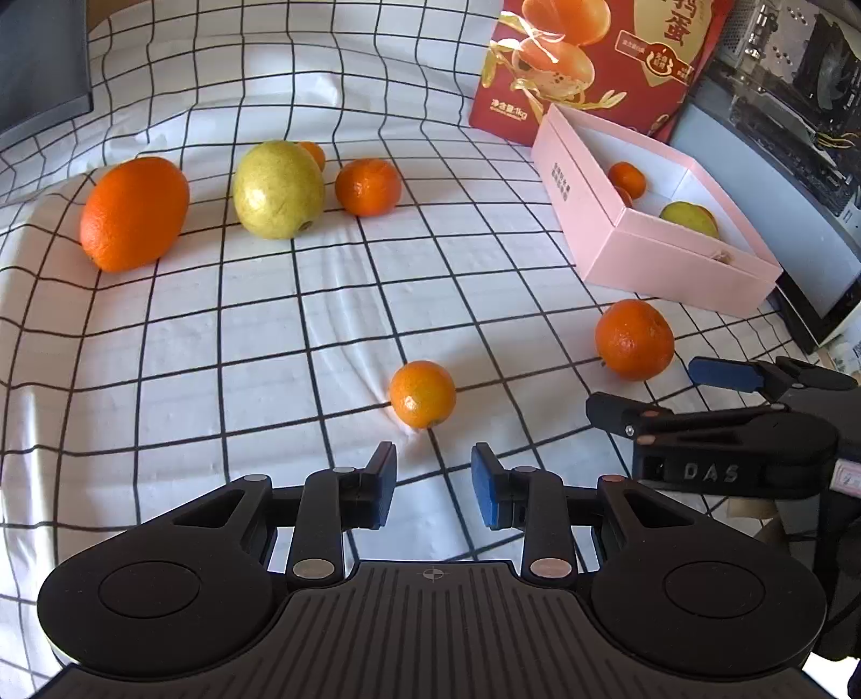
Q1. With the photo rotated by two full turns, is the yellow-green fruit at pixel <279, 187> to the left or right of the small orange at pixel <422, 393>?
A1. Left.

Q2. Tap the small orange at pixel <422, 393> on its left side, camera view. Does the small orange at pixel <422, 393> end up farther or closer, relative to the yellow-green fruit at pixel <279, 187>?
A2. Farther.

